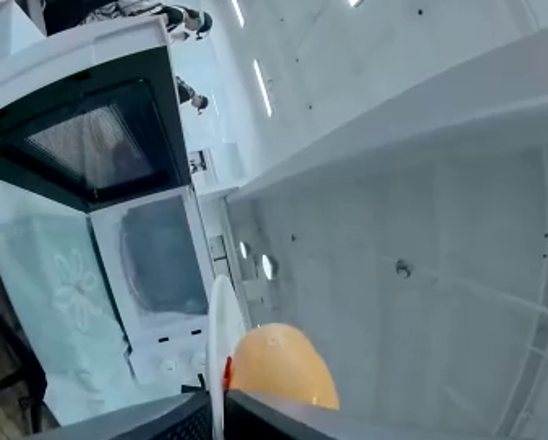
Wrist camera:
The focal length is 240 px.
<question>closer one? the surface at (98, 78) / the surface at (120, 192)</question>
<answer>the surface at (98, 78)</answer>
<question>How much distance separates the camera from the surface at (72, 366)?</question>
<answer>~27.3 cm</answer>
<question>how far away is the surface at (65, 111) from the camera in this shot</question>
<answer>~17.6 cm</answer>
<question>How distant is the surface at (98, 78) from the surface at (86, 374)?</question>
<answer>~43.7 cm</answer>
<question>How far into the scene is the surface at (112, 236), counting from the camera?</question>
<answer>~46.3 cm</answer>
